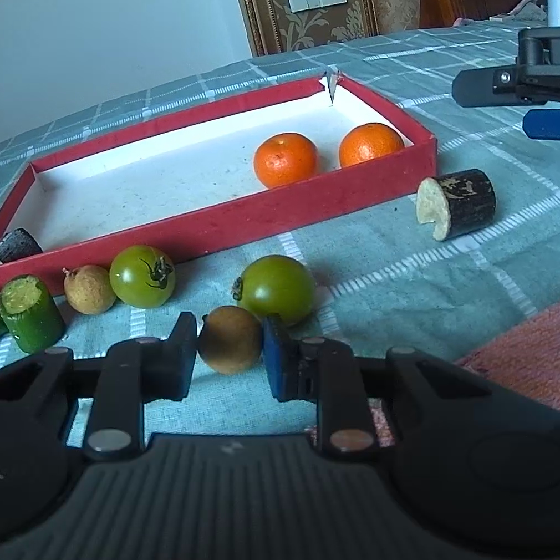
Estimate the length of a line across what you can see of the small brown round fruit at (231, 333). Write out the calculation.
True size ~ 2.8 cm
Edges: (231, 305), (231, 375)
Size in pixels = 375 - 305 = 70 px
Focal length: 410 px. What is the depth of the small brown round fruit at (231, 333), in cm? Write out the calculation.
Distance from the camera = focal length * true size / size in pixels = 410 * 2.8 / 70 = 16.4 cm
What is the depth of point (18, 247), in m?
0.242
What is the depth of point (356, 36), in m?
1.002
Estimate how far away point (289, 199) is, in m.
0.230
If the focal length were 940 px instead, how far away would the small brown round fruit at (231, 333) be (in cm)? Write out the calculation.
Distance from the camera = focal length * true size / size in pixels = 940 * 2.8 / 70 = 37.6 cm
